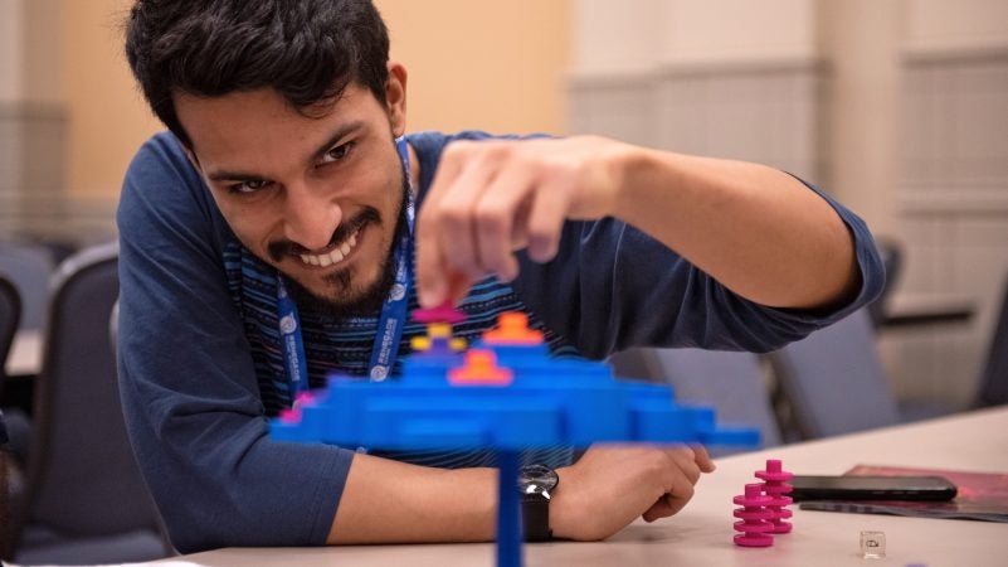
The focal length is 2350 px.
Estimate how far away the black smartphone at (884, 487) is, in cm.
191.5
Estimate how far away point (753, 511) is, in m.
1.744
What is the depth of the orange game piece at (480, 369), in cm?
134.1
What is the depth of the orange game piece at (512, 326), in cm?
138.3
